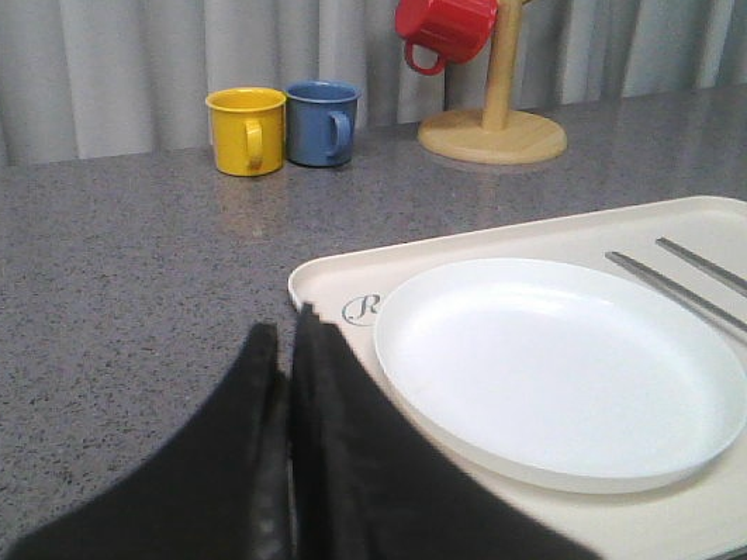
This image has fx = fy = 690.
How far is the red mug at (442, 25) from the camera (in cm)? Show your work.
Physical size ≈ 8.9 cm
Endpoints: (397, 11), (487, 40)
Size in pixels = √((487 − 397)² + (40 − 11)²) = 95 px
Distance = focal length × physical size ÷ size in pixels = 690 × 8.9 ÷ 95 = 64.6 cm
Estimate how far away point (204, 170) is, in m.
0.662
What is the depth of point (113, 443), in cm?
33.3
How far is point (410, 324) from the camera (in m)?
0.404
